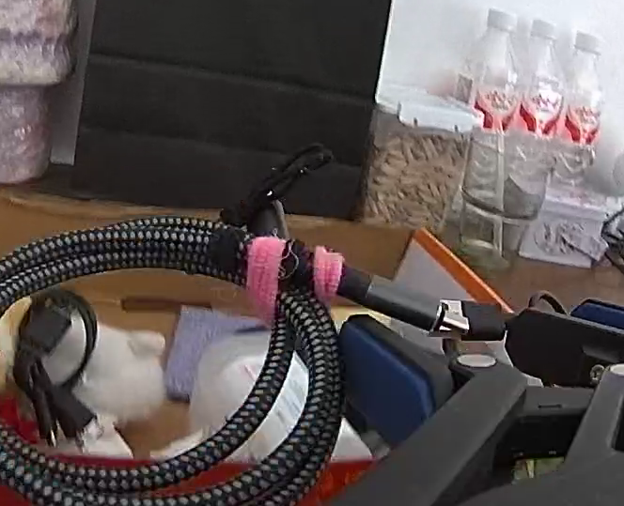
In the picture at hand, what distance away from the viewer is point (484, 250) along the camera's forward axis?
66.2cm

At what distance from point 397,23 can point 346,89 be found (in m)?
0.156

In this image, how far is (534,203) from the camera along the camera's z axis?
2.173ft

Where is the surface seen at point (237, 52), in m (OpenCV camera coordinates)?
(-0.062, -0.172, 0.585)

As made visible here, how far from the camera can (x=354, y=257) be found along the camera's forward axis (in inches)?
18.96

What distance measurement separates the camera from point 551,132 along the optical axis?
75.3cm

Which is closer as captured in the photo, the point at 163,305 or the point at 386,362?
the point at 386,362

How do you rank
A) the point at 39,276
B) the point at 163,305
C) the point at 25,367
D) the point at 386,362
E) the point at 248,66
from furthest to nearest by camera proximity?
the point at 248,66 > the point at 163,305 > the point at 25,367 > the point at 39,276 > the point at 386,362

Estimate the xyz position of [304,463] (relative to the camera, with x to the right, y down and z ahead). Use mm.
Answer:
(0, 39, 126)

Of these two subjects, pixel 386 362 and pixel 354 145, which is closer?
pixel 386 362

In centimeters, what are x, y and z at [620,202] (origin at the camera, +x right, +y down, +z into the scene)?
(39.1, -5.0, 82.1)

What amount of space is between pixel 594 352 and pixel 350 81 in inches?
18.33

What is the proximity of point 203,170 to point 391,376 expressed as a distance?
0.511 meters

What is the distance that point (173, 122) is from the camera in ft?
1.951

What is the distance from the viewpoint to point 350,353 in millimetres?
142

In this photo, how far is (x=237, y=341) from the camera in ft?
1.014

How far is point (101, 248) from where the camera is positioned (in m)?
0.159

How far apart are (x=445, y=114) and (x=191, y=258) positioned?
523 mm

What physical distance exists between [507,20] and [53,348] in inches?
23.38

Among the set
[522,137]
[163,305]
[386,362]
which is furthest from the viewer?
[522,137]

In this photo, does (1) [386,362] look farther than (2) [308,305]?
No

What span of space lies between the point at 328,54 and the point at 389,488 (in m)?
0.560

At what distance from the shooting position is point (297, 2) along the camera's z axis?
57.9 centimetres
